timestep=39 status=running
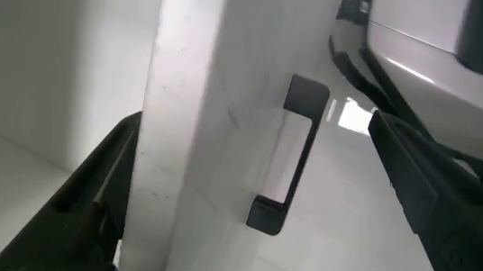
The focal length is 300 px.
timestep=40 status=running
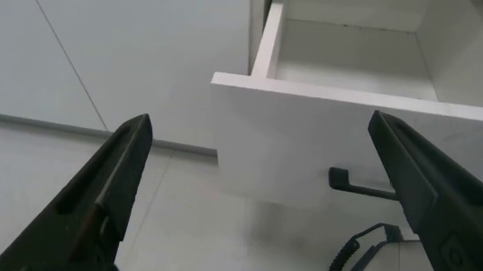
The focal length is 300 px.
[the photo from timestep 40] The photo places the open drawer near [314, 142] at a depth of 32 cm.
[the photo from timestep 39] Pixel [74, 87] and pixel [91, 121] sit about 4 cm from each other.
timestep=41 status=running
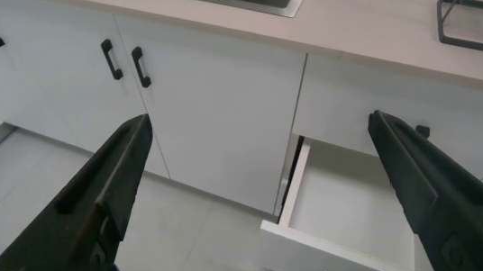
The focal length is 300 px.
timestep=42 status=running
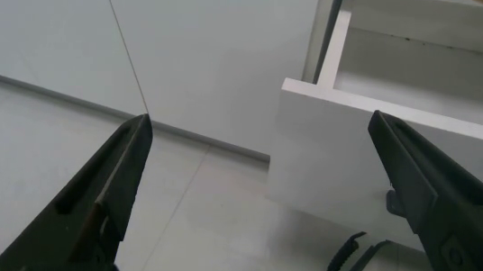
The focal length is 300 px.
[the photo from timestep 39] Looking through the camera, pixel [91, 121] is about 32 cm away.
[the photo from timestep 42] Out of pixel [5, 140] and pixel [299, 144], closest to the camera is pixel [299, 144].
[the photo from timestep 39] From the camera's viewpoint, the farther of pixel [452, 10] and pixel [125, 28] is pixel [452, 10].
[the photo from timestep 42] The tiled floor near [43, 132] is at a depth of 91 cm.
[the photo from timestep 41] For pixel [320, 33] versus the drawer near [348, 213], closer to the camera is pixel [320, 33].
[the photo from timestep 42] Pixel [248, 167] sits 84 cm from the camera.
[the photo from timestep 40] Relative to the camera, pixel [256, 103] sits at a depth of 29 cm.
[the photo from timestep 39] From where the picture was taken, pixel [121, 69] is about 29 cm away.
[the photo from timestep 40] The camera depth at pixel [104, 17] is 53 cm.
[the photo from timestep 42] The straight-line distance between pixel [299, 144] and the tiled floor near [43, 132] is 89 cm.
